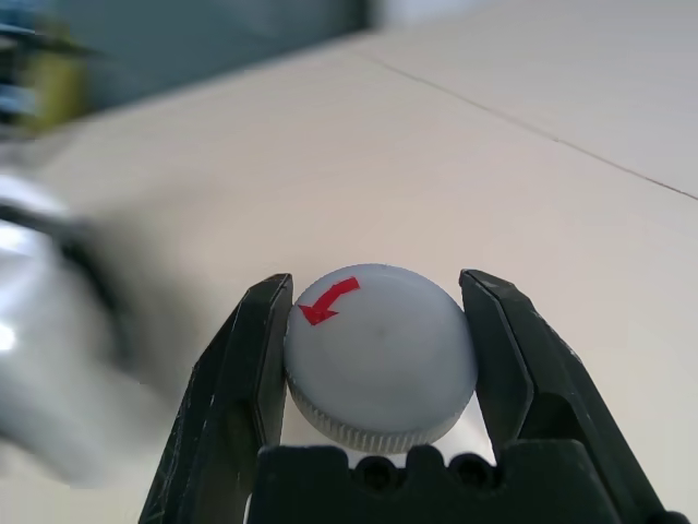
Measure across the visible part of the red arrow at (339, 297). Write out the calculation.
Actual span: about 1.7 cm
Opposite edges: (306, 317), (359, 285)
Span in the image = sqrt((359 - 306)^2 + (317 - 285)^2) = 62 px
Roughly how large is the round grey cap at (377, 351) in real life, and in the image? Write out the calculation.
Actual span: about 5.1 cm
Opposite edges: (358, 265), (400, 452)
Span in the image = sqrt((400 - 358)^2 + (452 - 265)^2) = 192 px
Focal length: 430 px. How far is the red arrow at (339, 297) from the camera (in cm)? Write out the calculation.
Depth = focal length * actual span / span in the image = 430 * 1.7 / 62 = 11.8 cm
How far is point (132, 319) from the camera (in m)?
0.348
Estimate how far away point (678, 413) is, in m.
0.250
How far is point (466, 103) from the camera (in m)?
0.573
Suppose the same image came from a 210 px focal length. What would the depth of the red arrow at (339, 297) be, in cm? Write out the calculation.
Depth = focal length * actual span / span in the image = 210 * 1.7 / 62 = 5.8 cm
